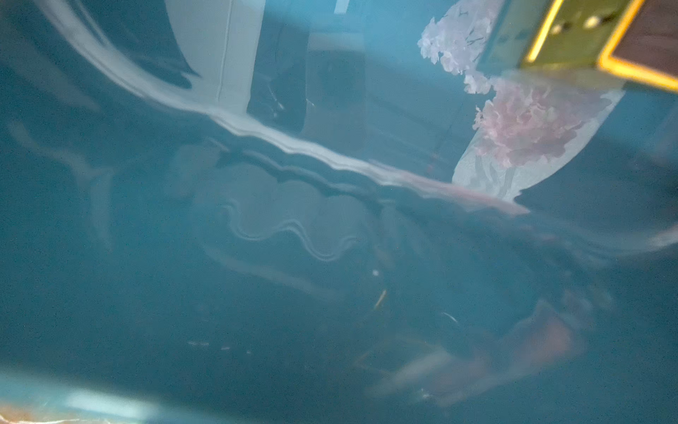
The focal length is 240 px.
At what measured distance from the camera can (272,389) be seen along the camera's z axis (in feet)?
0.204

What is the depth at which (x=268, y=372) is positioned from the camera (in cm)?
6.4

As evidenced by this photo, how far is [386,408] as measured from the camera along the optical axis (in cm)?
7.6

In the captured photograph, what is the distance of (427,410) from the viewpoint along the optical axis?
0.202 feet

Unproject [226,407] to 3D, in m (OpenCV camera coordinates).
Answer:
(-0.026, 0.045, 0.059)

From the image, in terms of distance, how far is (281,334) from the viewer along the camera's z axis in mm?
70

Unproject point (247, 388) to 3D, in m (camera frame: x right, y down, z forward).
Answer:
(-0.022, 0.042, 0.061)

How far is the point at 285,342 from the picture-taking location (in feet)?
0.227

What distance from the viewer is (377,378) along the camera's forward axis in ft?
0.262

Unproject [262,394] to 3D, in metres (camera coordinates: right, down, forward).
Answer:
(-0.018, 0.043, 0.061)

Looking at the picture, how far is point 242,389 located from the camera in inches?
2.42

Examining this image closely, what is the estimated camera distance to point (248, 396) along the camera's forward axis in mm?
60
